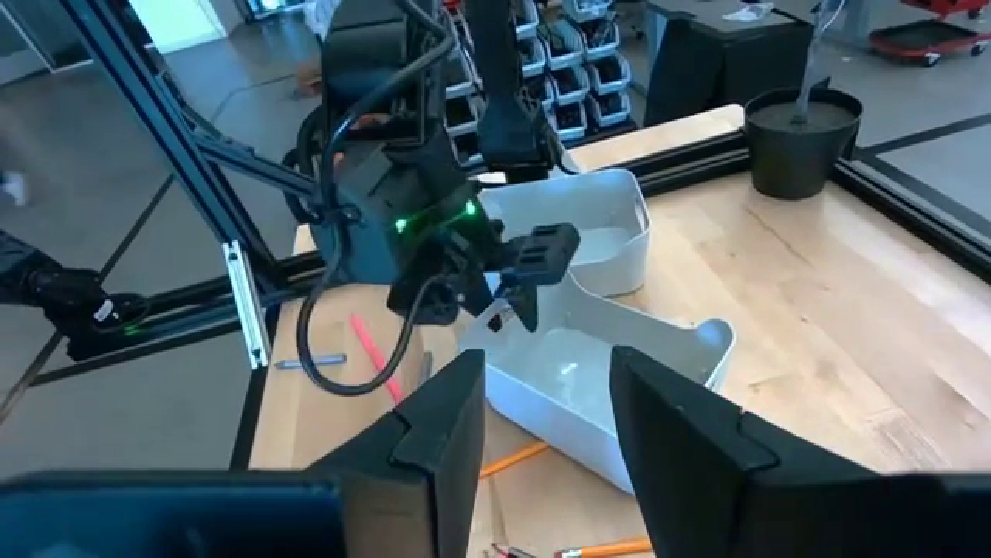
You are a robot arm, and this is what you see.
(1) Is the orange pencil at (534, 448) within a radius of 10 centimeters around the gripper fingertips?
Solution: No.
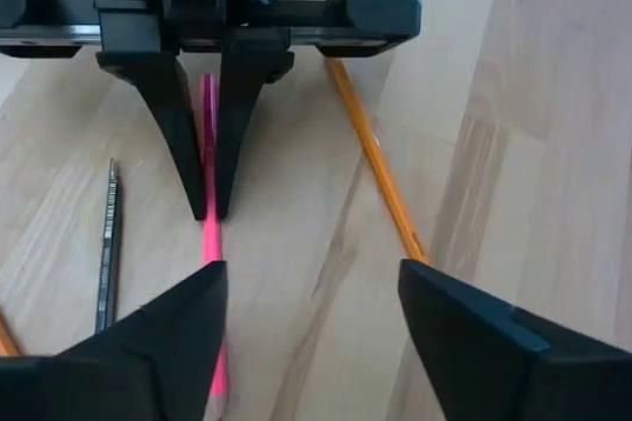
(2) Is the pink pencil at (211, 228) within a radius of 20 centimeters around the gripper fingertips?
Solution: Yes.
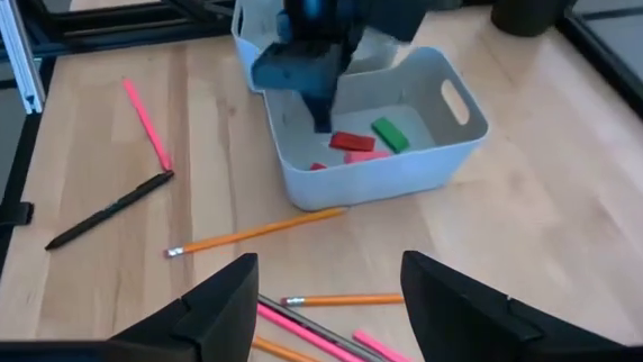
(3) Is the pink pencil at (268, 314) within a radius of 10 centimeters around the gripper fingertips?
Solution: No.
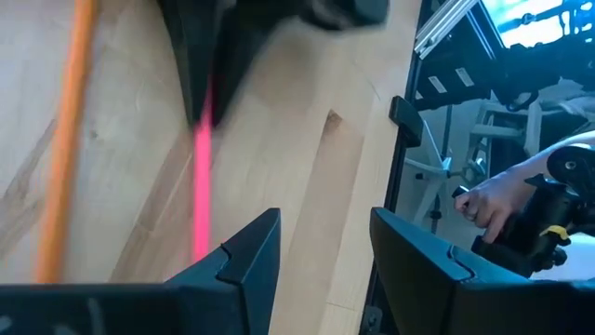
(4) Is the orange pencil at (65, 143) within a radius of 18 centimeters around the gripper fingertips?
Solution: Yes.
